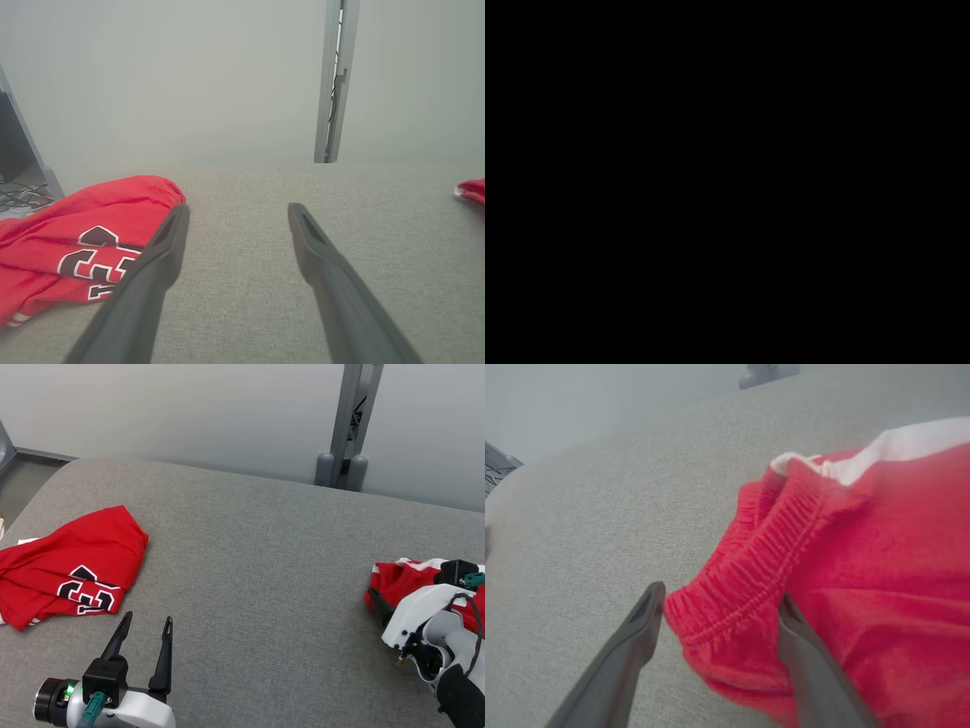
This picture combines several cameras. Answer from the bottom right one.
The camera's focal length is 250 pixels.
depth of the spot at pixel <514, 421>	676 millimetres
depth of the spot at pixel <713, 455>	236 millimetres
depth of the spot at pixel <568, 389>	559 millimetres
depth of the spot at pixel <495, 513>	362 millimetres
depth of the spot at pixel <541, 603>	217 millimetres
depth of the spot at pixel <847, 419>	201 millimetres
